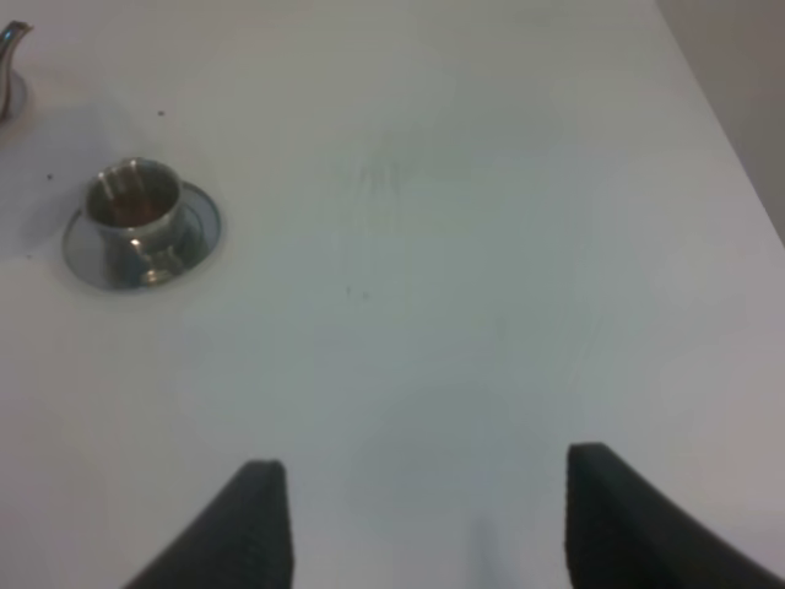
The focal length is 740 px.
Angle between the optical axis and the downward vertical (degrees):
37
